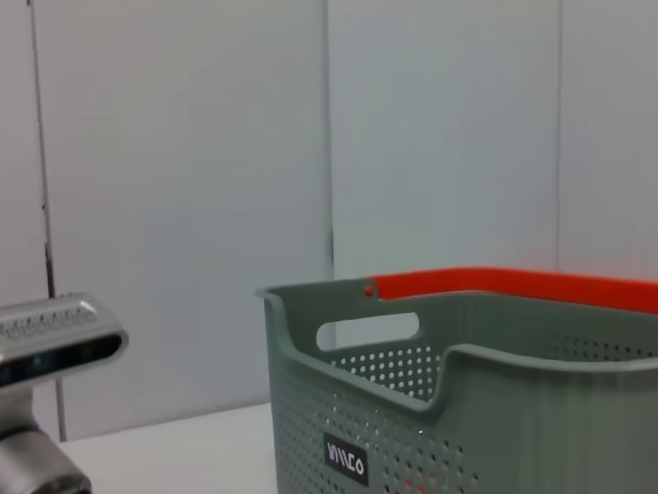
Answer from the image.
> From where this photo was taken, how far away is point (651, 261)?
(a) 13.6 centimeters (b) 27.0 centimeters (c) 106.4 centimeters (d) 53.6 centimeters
(d) 53.6 centimeters
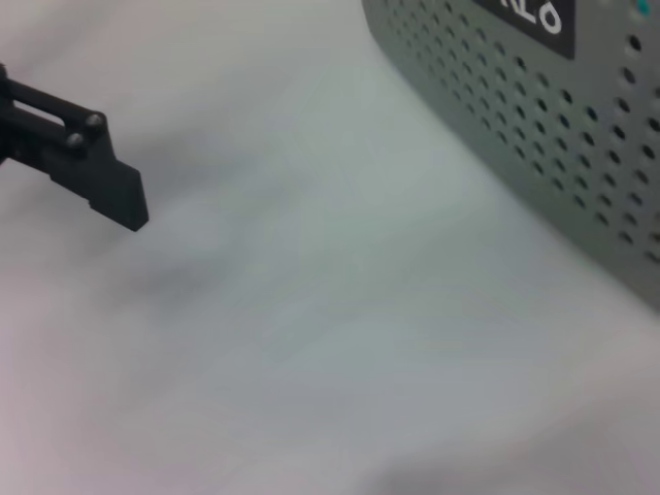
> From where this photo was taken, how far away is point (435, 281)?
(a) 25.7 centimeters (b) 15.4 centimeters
(a) 25.7 centimeters
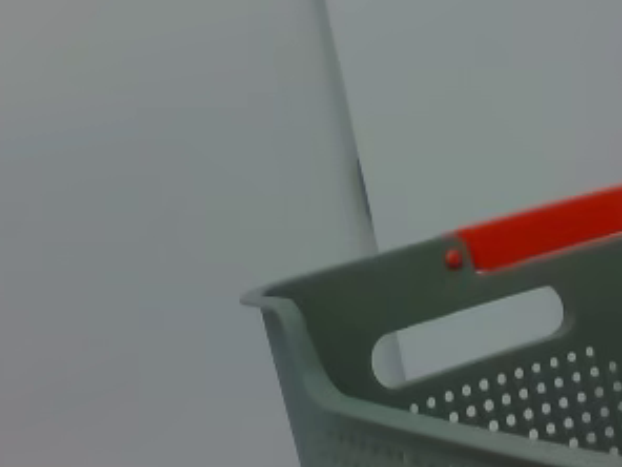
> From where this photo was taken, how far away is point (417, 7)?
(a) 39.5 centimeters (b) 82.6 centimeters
(b) 82.6 centimeters
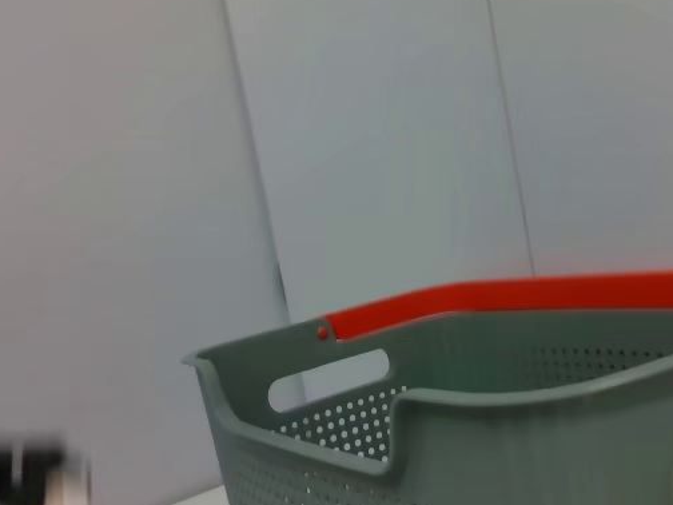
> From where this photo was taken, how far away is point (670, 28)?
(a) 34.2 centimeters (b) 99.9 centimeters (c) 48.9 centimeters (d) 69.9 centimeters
(c) 48.9 centimeters
